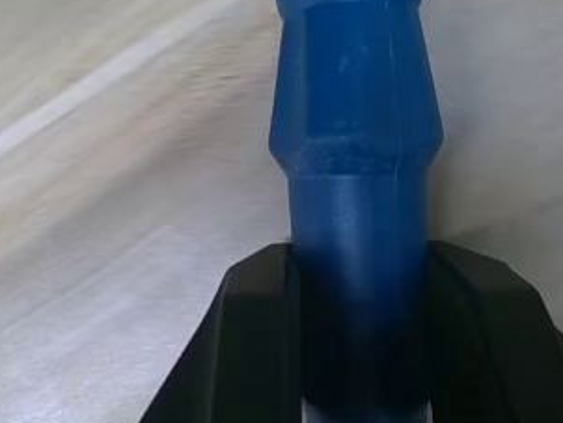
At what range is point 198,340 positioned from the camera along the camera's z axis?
0.076 m

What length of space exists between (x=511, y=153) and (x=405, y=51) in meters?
0.029

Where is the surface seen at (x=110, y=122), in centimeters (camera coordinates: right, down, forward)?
(-2.8, -1.5, 12.2)

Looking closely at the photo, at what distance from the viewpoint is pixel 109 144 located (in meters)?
0.122

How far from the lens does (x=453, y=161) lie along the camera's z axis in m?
0.109

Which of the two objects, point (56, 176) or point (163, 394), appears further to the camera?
point (56, 176)

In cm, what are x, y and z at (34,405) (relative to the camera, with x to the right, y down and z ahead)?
(-4.1, 3.3, 12.4)

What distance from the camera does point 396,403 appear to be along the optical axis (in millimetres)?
89

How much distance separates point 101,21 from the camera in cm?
12.2

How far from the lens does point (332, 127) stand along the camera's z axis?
86 millimetres

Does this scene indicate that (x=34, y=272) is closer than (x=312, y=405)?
No

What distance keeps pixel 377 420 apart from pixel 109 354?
0.052 metres

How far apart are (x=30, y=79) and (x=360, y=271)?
7.0cm

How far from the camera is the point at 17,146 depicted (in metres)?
0.125

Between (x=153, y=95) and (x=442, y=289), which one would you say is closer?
(x=442, y=289)

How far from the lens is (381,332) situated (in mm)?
88

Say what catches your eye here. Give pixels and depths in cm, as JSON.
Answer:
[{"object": "blue screwdriver", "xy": [353, 289], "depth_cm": 8.7}]

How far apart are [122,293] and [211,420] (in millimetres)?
61
